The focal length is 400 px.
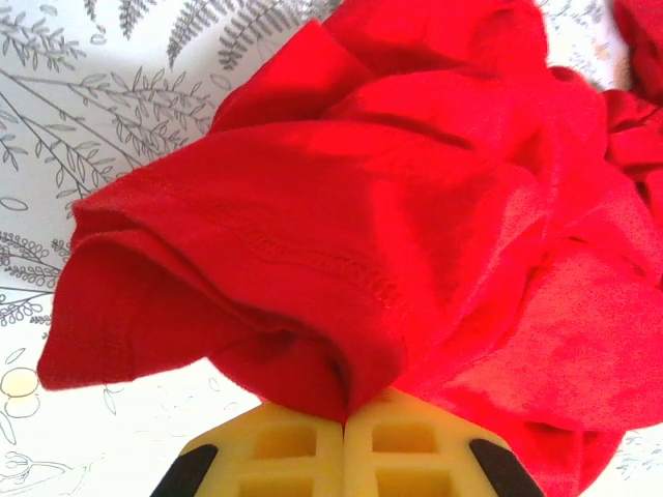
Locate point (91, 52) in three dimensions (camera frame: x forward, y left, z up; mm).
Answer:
(150, 91, 74)

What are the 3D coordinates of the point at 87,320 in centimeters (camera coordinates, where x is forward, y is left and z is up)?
(9.0, 5.6, -1.6)

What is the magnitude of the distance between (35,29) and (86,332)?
12.2 centimetres

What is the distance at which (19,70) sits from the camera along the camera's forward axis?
0.140 m

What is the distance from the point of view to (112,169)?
5.98 inches

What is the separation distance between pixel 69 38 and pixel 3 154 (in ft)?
0.160

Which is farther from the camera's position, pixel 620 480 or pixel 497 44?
pixel 620 480

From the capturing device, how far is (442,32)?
18.5cm

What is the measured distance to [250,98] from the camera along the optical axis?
0.147 meters

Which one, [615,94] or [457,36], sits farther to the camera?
[615,94]

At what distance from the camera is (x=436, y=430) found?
68 millimetres

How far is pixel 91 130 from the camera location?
0.149 meters

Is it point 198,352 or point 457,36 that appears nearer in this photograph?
point 198,352

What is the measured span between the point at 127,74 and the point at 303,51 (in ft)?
0.226

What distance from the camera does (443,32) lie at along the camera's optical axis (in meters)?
0.185

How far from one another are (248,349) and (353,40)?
0.148m

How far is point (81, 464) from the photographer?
144mm

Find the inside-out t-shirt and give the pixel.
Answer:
(414, 207)
